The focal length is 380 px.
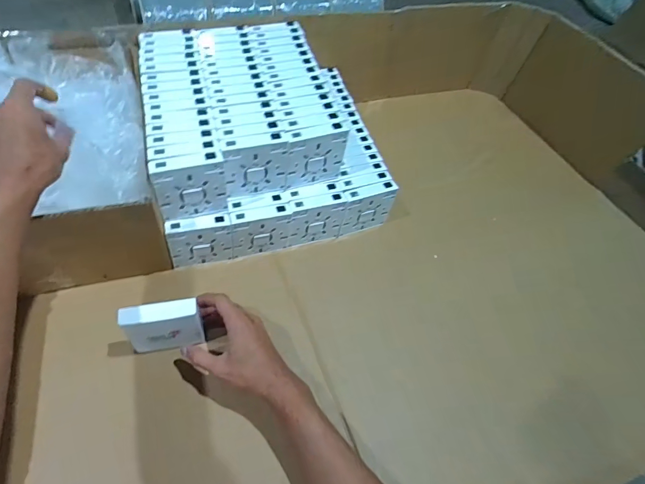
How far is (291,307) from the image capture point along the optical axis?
550 millimetres

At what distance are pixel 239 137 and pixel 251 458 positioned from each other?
0.382 m

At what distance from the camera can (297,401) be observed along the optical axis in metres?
0.395

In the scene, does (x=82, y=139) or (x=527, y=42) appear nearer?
(x=82, y=139)

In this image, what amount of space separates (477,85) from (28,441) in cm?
104.3

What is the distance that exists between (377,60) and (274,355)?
658 millimetres

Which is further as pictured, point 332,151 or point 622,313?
point 622,313

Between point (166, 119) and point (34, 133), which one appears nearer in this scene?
point (34, 133)

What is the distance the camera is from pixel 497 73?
91.4 centimetres

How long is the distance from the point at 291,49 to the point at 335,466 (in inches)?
22.94

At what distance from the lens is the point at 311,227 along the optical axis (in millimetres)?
592

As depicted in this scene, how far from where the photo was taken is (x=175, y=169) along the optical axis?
436 mm

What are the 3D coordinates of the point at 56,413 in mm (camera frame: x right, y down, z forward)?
(-311, 200, 408)

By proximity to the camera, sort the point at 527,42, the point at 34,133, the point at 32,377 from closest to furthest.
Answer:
the point at 34,133
the point at 32,377
the point at 527,42

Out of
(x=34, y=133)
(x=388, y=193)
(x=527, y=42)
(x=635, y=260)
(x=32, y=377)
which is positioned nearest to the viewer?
(x=34, y=133)

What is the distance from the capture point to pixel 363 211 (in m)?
0.611

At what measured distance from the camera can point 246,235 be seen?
1.772 ft

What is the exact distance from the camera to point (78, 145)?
0.442 m

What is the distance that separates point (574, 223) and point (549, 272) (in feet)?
0.749

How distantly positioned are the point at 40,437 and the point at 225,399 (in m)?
0.208

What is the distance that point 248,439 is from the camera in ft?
1.382

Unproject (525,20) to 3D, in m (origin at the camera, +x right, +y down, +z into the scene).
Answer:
(0.392, -0.433, 0.819)

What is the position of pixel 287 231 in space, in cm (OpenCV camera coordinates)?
(-5.5, -1.5, 56.7)
